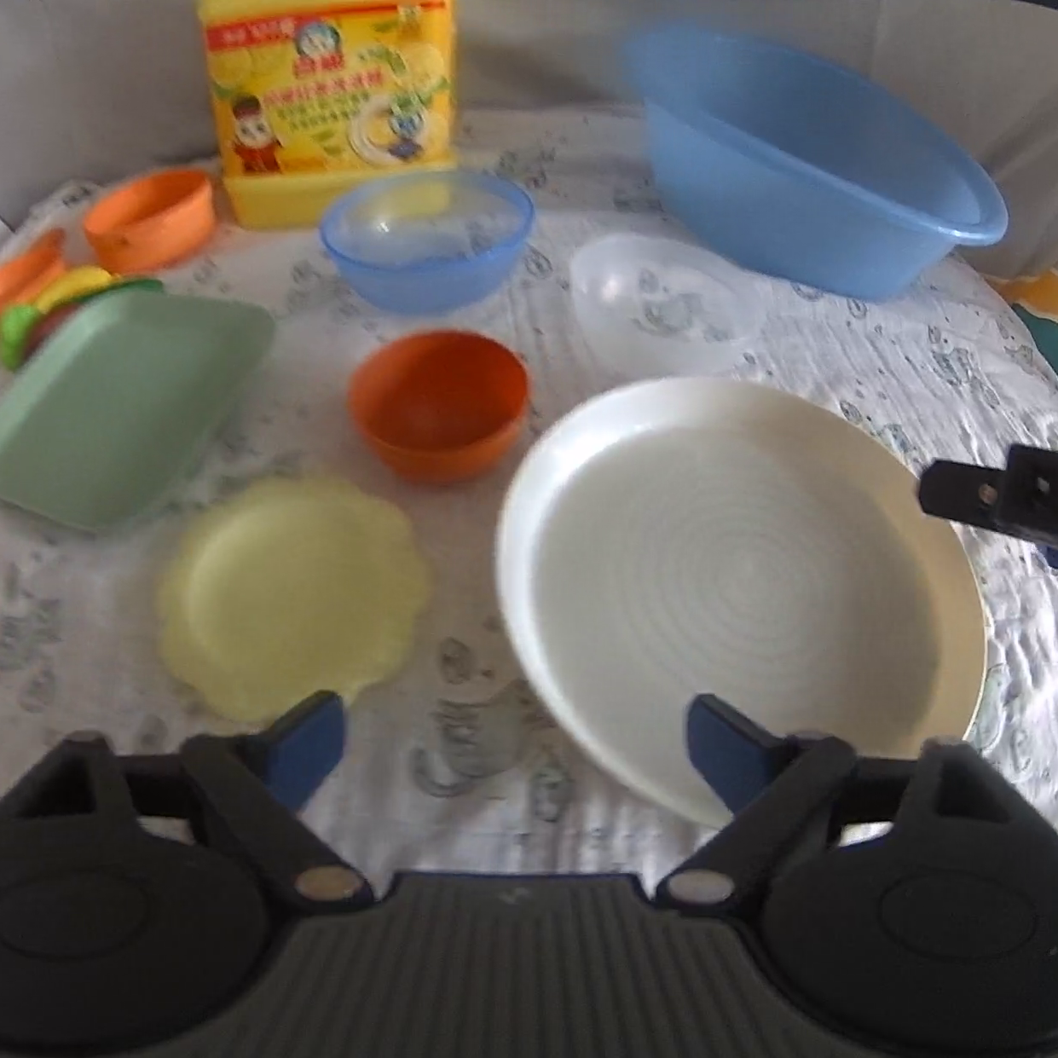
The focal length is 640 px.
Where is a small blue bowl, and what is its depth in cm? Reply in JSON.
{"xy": [430, 239], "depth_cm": 33.4}
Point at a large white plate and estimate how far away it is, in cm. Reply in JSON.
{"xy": [742, 589], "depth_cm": 22.3}
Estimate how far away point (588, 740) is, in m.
0.182
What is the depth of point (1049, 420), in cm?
30.4
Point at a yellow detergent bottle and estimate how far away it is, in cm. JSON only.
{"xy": [332, 103], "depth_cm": 28.2}
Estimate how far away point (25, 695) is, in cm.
18.1
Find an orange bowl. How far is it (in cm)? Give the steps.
Position in the image: (439, 401)
Endpoints: (348, 407), (528, 407)
Size in the image = 528 − 348 = 180 px
Real size ≈ 6.5 cm
Depth = focal length × real size / size in the image = 640 × 6.5 / 180 = 23.1 cm
